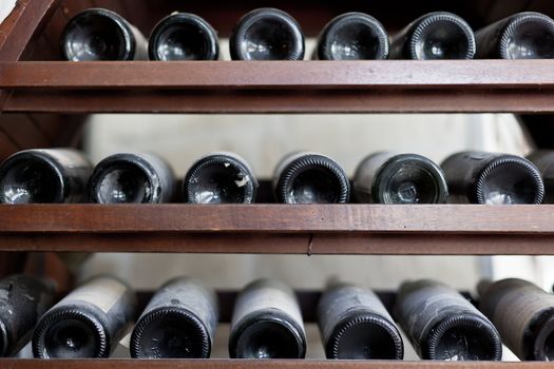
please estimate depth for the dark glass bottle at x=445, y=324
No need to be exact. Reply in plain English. Around 1.04 meters.
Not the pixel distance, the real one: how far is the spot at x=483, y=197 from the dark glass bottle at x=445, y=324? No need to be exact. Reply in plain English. Straight line: 0.14 meters.
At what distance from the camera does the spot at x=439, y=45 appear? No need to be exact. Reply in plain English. The camera is 1.14 meters from the spot at x=439, y=45.
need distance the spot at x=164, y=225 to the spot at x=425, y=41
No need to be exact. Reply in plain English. 0.36 meters
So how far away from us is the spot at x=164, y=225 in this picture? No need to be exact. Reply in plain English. About 1.04 meters.
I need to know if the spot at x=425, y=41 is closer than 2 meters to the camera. yes
